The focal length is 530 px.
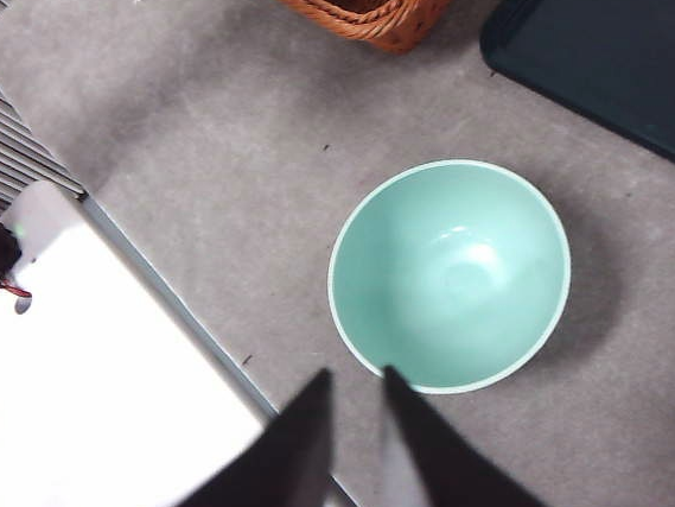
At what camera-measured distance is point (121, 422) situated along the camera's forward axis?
1.224 feet

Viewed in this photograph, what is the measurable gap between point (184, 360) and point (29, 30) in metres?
0.448

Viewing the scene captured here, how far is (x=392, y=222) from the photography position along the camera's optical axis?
305mm

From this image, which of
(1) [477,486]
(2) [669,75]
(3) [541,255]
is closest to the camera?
(1) [477,486]

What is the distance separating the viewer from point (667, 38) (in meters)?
0.304

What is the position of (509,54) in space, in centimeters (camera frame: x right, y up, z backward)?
(11.1, 12.8, -34.3)

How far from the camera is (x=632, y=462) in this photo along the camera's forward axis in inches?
9.79

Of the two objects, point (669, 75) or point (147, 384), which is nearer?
point (669, 75)

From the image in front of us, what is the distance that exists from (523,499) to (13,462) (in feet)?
1.437

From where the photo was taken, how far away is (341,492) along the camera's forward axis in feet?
0.996

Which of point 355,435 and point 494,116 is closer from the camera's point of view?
point 355,435

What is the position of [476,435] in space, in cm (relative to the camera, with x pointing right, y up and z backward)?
(7.4, -9.6, -28.2)

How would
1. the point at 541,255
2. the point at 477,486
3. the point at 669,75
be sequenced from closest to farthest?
the point at 477,486
the point at 541,255
the point at 669,75

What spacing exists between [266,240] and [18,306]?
0.233 meters

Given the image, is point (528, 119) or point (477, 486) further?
point (528, 119)

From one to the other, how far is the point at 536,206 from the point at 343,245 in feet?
0.335

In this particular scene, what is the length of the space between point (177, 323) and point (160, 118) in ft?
0.608

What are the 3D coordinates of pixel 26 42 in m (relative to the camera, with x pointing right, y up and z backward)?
(-0.332, 0.226, -0.586)

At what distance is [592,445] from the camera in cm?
25.8

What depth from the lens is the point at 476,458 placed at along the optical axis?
0.081 m

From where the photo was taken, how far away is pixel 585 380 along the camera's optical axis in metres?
0.269

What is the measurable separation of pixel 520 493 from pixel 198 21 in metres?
0.496

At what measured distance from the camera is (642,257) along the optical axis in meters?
0.276
